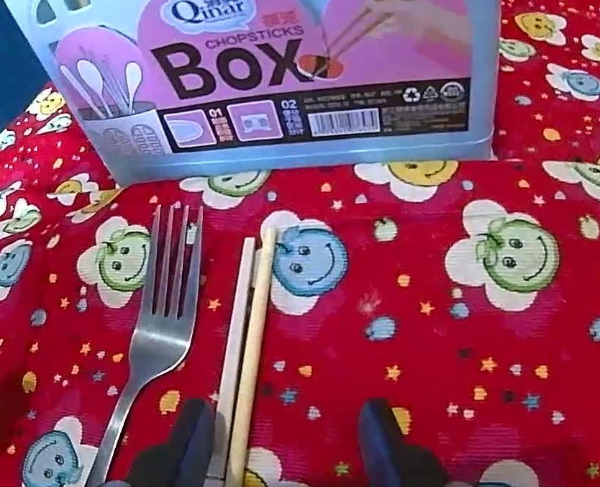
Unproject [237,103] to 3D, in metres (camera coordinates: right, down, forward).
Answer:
(-0.023, -0.054, 0.162)

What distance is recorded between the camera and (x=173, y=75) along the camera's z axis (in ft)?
0.501

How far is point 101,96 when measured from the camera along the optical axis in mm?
167

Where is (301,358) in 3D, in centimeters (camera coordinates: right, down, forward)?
(0.0, 3.6, 13.6)

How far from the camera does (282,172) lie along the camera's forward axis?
0.592ft

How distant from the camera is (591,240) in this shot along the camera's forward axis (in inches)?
5.13

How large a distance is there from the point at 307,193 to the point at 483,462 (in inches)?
4.52

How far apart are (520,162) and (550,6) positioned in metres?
0.222

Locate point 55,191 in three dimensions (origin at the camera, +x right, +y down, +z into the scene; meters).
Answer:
(-0.152, -0.036, 0.246)

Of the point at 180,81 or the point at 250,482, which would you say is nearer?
the point at 250,482

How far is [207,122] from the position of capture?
17.1 centimetres

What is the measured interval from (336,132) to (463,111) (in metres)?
0.050

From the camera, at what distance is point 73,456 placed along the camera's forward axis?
126 mm

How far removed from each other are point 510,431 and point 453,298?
0.154 feet

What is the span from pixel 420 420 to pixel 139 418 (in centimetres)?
9.0

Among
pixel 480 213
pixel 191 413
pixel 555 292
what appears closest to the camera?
pixel 191 413

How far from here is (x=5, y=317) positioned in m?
0.174

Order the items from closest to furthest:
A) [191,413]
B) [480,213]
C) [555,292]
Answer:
1. [191,413]
2. [555,292]
3. [480,213]

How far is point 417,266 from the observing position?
14.5cm

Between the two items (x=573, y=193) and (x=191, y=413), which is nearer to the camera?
(x=191, y=413)

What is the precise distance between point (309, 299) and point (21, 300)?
0.136 meters

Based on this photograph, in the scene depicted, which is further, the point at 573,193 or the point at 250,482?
the point at 573,193

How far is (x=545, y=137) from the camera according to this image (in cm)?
18.9
